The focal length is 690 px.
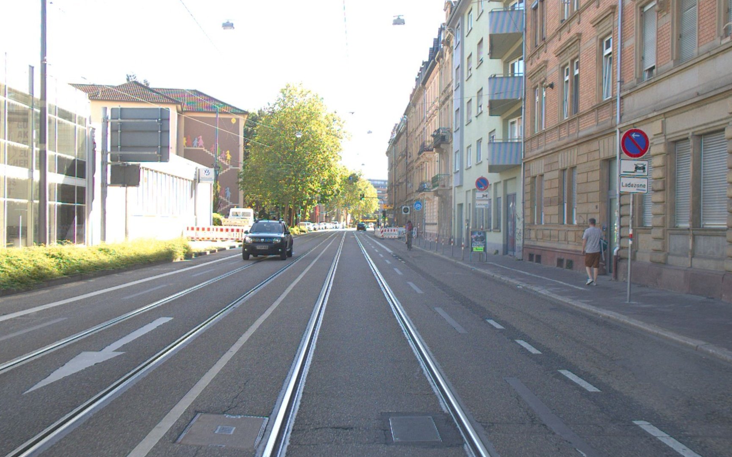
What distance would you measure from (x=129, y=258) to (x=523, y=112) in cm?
1717

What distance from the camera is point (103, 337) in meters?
8.72

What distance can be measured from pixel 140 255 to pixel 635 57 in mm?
16892

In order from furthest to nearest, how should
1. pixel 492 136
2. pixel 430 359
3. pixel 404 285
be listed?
1. pixel 492 136
2. pixel 404 285
3. pixel 430 359

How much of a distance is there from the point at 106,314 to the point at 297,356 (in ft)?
14.3

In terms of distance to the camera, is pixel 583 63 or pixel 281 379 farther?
pixel 583 63

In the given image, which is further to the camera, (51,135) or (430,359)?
(51,135)

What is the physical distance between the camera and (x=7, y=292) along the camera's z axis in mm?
14357

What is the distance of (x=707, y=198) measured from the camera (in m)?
15.2

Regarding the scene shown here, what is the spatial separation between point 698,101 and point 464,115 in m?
31.0

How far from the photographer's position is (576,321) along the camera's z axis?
11.5 meters

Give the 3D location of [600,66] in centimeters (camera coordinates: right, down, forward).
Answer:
(720, -475, 2107)

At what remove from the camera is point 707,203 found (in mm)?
15169

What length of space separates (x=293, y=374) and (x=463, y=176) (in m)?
39.6

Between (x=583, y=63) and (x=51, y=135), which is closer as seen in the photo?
(x=583, y=63)

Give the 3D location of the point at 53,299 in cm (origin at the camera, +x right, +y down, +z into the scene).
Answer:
(-599, 130, 1316)

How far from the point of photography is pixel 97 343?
844 cm

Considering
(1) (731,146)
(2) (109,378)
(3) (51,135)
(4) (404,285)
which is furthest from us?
(3) (51,135)

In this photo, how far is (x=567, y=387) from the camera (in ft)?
21.7

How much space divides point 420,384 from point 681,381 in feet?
9.11

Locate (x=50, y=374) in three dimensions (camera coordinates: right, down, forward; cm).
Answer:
(-306, 136, 668)

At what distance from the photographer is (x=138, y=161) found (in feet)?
113

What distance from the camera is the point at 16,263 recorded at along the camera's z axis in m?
15.2
